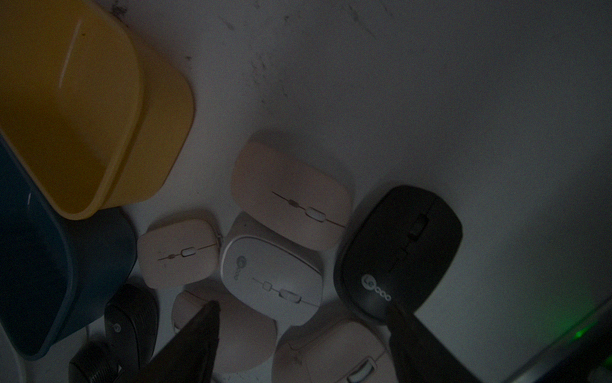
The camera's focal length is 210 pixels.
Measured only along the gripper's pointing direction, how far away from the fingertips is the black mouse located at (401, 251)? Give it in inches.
1.7 inches.

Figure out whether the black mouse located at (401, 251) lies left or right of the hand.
Right.

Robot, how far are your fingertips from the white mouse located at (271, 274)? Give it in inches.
3.1 inches.

